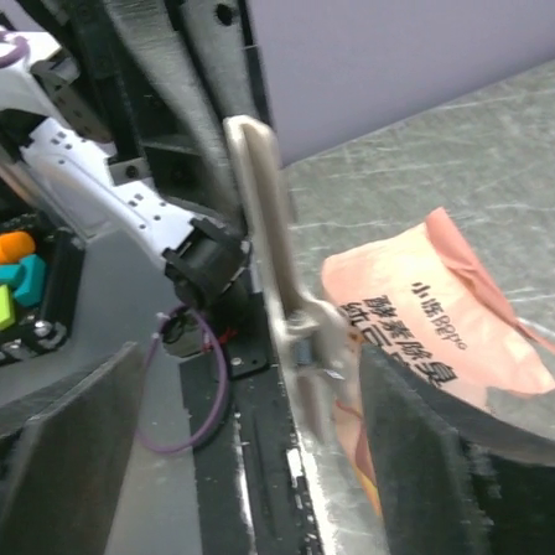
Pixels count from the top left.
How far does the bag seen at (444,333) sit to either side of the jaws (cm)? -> right 13.7cm
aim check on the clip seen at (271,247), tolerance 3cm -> yes
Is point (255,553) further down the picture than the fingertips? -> yes
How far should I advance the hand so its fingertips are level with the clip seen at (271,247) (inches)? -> 1.2in
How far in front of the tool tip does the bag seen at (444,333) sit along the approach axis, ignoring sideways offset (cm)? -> 13.0cm
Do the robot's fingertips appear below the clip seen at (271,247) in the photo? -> yes
